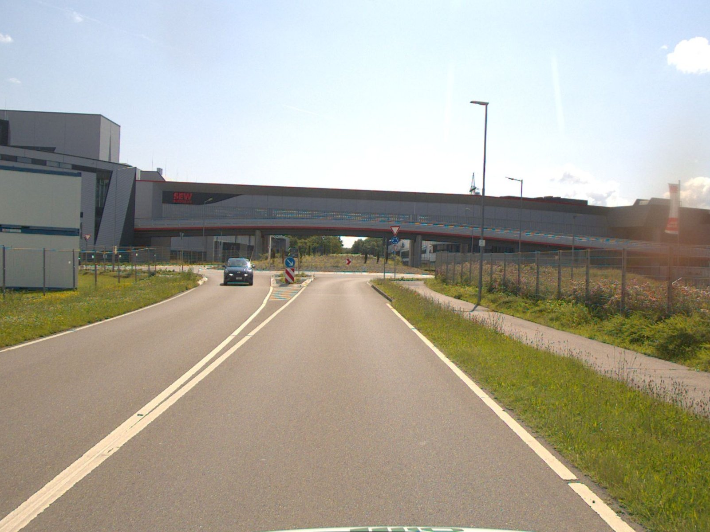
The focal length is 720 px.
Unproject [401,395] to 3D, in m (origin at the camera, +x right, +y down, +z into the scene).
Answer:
(0.52, 1.39, 8.10)

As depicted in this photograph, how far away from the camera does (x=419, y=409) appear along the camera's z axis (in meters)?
7.28

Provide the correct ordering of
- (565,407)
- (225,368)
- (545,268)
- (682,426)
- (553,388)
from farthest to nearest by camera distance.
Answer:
(545,268), (225,368), (553,388), (565,407), (682,426)

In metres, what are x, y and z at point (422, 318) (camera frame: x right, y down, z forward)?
(1.67, 1.22, 17.68)

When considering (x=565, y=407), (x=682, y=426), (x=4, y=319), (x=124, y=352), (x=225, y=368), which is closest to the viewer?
(x=682, y=426)

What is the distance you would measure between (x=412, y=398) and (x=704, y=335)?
23.9 ft

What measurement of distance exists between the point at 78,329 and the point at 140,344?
125 inches

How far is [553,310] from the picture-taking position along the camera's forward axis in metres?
20.7

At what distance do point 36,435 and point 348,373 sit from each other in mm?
4285

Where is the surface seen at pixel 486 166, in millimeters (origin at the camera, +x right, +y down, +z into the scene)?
(5486, -3949, 29873)

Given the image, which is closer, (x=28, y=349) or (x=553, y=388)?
(x=553, y=388)

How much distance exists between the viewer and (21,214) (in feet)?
113

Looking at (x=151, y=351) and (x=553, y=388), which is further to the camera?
(x=151, y=351)

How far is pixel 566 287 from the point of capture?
862 inches

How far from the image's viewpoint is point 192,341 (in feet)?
43.7

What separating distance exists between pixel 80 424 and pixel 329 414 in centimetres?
233

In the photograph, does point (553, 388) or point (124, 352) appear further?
point (124, 352)

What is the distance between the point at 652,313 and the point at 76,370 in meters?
11.9

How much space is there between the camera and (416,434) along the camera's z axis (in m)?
6.32

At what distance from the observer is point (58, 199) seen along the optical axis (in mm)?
35275

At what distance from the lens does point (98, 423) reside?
6.64 m

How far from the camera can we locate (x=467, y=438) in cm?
624

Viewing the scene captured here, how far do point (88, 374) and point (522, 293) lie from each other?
62.8 ft
